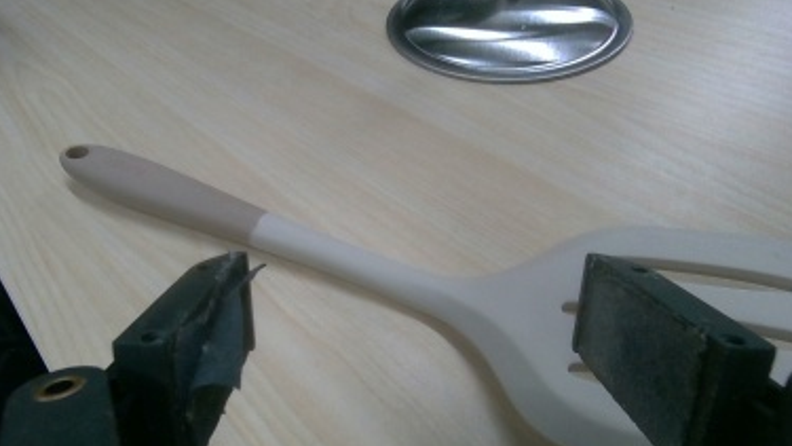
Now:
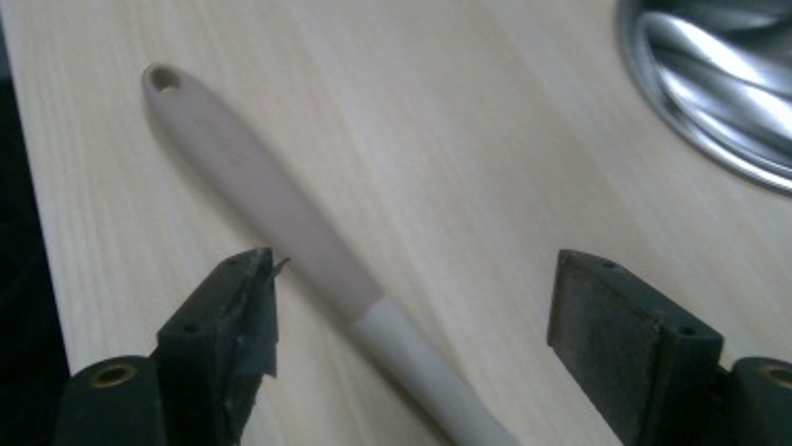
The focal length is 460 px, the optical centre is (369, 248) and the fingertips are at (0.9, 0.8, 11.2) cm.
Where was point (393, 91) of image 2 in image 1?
[249, 118]
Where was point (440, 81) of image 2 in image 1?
[280, 102]
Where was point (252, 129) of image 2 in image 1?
[150, 164]
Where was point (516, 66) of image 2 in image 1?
[331, 79]
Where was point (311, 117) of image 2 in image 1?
[193, 148]
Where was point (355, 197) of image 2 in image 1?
[239, 179]
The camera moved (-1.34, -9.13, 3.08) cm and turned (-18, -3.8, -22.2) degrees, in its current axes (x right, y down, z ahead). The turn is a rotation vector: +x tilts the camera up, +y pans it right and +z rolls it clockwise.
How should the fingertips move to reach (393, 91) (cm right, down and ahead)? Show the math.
Same point in image 1: (249, 118)
Lens distortion: small
With the camera's turn undone = (249, 118) rotated by (18, 3.8, 22.2) degrees = (360, -92)
Parallax in y = -92 - 91 = -183 px
Pixels from centre = -92 - 248 = -340 px
Depth = (focal length × move down - pixels from centre × move ahead) / parallax = (460 × (-9.13) - (-340) × 3.08) / (-183) = (-4199.8 - (-1047.2)) / (-183) = -3152.6 / (-183) = 17.2 cm
Right of the camera = (x - centre x) × depth / focal length = (393 - 369) × 17.2 / 460 = 0.9 cm
Down from the camera = (y - centre y) × depth / focal length = (91 - 248) × 17.2 / 460 = -5.9 cm
Offset = (right, down, depth) - fingertips = (0.9, -5.9, 17.2) - (0.9, 0.8, 11.2) = (0.0, -6.7, 6.0) cm
Would closing now pinch that exact spot? no
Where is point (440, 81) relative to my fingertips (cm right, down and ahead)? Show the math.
Same point in image 1: (280, 102)
Lens distortion: small
With the camera's turn undone = (280, 102) rotated by (18, 3.8, 22.2) degrees = (401, -99)
Parallax in y = -99 - 81 = -180 px
Pixels from centre = -99 - 248 = -347 px
Depth = (focal length × move down - pixels from centre × move ahead) / parallax = (460 × (-9.13) - (-347) × 3.08) / (-180) = (-4199.8 - (-1068.76)) / (-180) = -3131.04 / (-180) = 17.4 cm
Right of the camera = (x - centre x) × depth / focal length = (440 - 369) × 17.4 / 460 = 2.7 cm
Down from the camera = (y - centre y) × depth / focal length = (81 - 248) × 17.4 / 460 = -6.3 cm
Offset = (right, down, depth) - fingertips = (2.7, -6.3, 17.4) - (0.9, 0.8, 11.2) = (1.8, -7.1, 6.2) cm
Would closing now pinch that exact spot? no
